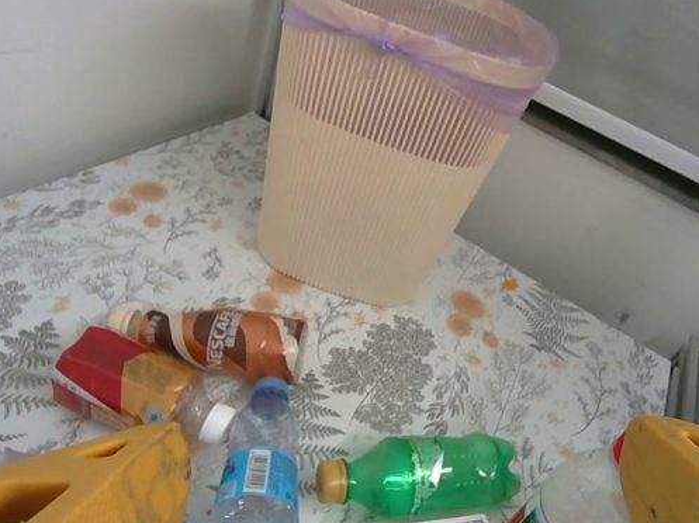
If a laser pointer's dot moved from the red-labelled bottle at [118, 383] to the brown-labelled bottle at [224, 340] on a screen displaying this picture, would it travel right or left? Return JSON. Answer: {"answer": "right"}
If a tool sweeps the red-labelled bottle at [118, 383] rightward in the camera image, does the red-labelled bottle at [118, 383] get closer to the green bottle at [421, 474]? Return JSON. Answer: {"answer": "yes"}
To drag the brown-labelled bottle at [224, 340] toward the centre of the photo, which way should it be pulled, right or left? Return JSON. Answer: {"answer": "right"}
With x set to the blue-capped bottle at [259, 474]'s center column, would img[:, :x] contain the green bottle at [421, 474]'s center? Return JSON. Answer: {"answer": "no"}
